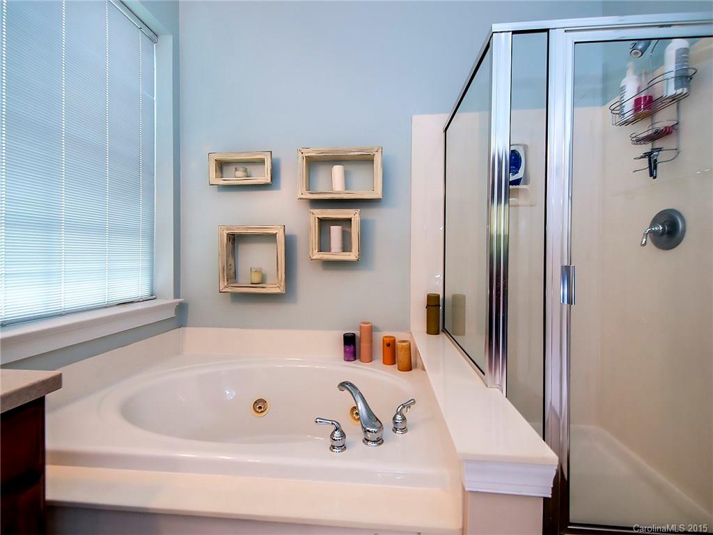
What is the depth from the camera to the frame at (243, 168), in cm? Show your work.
Edges: (208, 169), (272, 168)
Physical size across the line of sight ≈ 40.4 cm
Size in pixels = √((272 - 208)² + (169 - 168)²) = 64 px
Focal length ≈ 330 px
Depth = focal length · physical size / size in pixels = 330 · 40.4 / 64 = 208.3 cm
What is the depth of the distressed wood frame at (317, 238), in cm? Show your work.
Edges: (334, 209), (334, 261)
Physical size across the line of sight ≈ 32.1 cm
Size in pixels = 261 - 209 = 52 px
Depth = focal length · physical size / size in pixels = 330 · 32.1 / 52 = 203.7 cm
